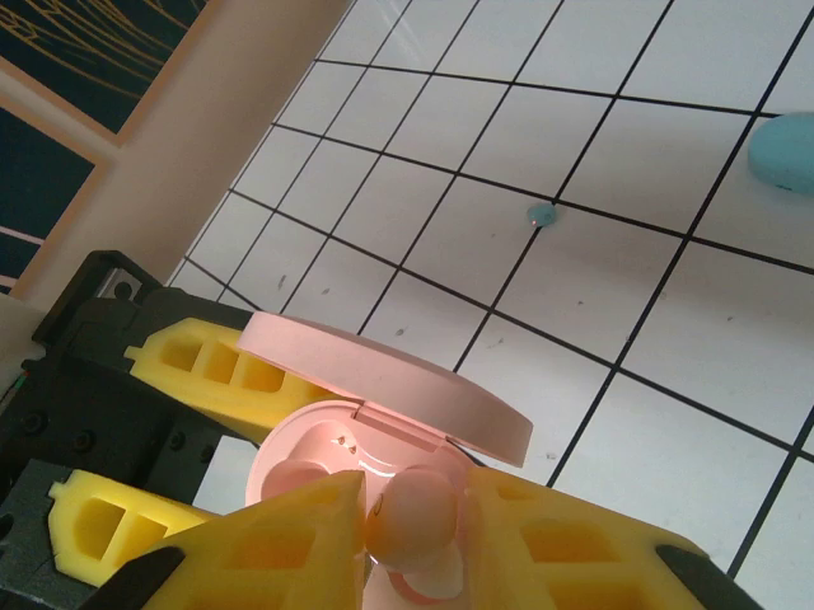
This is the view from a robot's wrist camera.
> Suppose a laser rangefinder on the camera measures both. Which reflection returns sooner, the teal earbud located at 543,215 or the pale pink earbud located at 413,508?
the pale pink earbud
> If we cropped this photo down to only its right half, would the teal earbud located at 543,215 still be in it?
yes
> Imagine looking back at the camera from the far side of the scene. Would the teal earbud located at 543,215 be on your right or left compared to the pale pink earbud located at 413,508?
left
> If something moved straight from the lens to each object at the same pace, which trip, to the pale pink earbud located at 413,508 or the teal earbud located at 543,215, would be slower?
the teal earbud
